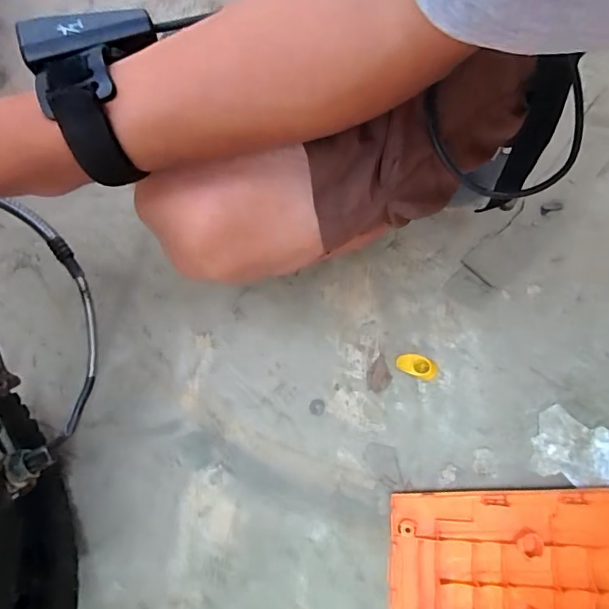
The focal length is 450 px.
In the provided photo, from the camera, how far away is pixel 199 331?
1.806ft

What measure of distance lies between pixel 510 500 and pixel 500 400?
0.343 ft

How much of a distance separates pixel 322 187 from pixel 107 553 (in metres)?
0.457

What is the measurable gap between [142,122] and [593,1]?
0.198 m

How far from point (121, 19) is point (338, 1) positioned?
12.8cm

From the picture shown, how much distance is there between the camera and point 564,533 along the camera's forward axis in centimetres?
45.3

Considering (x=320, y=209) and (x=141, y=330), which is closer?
(x=320, y=209)

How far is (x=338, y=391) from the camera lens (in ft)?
1.720

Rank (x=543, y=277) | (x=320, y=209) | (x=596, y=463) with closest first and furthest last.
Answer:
1. (x=320, y=209)
2. (x=596, y=463)
3. (x=543, y=277)

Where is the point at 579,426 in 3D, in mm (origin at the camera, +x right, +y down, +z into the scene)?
(310, 137, 490)

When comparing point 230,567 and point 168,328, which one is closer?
point 230,567

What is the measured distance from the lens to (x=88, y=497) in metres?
0.518

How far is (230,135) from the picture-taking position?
230 mm

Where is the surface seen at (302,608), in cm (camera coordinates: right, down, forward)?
(-0.1, 31.1, 47.2)

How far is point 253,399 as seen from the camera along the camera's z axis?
528 millimetres

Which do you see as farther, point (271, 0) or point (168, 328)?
point (168, 328)

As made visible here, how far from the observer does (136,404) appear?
538mm

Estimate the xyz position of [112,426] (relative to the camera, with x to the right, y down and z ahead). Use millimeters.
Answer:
(-216, 137, 533)

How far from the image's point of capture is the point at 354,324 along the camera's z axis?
0.542 m

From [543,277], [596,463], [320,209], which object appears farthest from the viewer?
[543,277]

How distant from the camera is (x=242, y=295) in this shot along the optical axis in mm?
555

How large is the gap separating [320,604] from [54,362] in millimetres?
402

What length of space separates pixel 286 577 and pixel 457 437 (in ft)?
0.769
